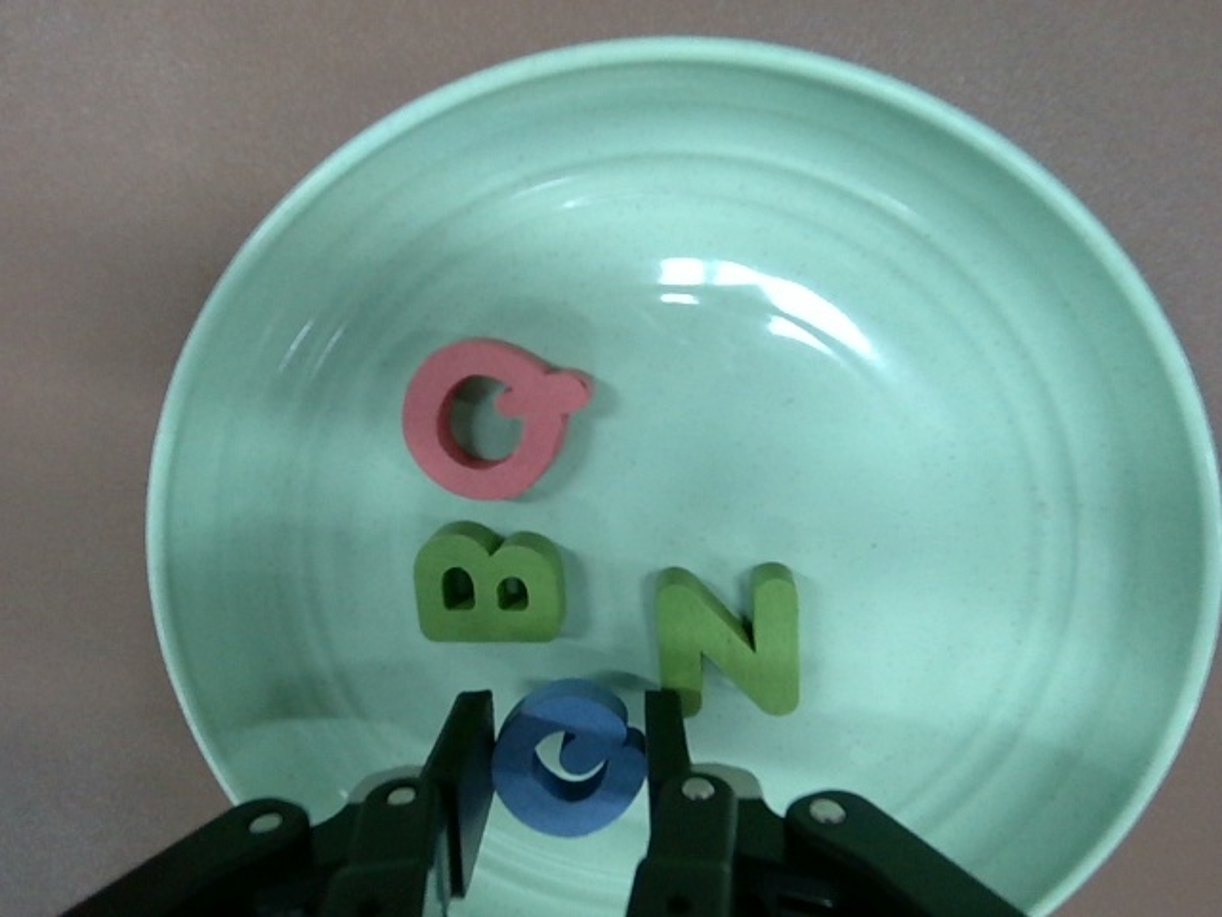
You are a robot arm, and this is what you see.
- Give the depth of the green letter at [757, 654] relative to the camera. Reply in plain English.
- Maybe 5.9 inches.
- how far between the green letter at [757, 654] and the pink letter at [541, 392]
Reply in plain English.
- approx 2.7 inches
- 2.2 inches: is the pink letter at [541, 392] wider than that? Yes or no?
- No
